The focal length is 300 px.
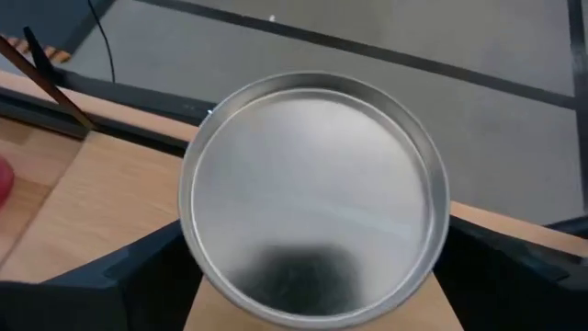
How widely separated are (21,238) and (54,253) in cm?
2.2

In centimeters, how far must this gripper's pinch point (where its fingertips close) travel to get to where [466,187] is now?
127.2

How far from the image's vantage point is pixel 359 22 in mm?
1523

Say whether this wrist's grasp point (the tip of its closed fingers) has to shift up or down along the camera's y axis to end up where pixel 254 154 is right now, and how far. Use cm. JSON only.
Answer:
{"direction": "up", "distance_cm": 2.2}

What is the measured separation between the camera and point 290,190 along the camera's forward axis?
0.274 feet

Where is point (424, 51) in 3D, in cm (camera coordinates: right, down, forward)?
(66.0, -57.4, 146.6)

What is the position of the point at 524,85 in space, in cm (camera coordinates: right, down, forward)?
(110.5, -39.3, 140.0)

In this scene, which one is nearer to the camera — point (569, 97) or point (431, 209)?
point (431, 209)

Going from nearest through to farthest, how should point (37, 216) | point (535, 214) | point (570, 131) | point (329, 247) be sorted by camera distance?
point (329, 247) → point (37, 216) → point (535, 214) → point (570, 131)

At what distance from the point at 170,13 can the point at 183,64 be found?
345mm

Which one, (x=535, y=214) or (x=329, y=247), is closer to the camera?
(x=329, y=247)

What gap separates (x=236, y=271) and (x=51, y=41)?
1752mm

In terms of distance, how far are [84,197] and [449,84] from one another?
1.550 metres

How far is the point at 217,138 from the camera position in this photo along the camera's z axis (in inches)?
3.42

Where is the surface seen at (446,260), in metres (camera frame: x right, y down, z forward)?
(0.046, 0.028, 0.088)

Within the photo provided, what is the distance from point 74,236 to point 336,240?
168 millimetres

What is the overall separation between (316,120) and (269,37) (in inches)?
57.55

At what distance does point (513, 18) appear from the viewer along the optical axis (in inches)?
62.56

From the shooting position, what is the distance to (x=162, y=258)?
7.2 cm

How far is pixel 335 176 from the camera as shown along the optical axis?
86 millimetres

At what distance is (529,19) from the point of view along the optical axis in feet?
5.219

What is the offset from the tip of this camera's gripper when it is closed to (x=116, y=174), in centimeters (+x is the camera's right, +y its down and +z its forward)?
(-12.2, -1.4, 7.8)

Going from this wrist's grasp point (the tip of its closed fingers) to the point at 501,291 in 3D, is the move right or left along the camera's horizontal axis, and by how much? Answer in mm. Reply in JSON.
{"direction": "right", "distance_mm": 41}

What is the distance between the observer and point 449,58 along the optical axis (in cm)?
145.6

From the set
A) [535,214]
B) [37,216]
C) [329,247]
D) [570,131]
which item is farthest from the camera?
[570,131]

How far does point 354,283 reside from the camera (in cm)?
7.5

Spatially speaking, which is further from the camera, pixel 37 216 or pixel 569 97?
pixel 569 97
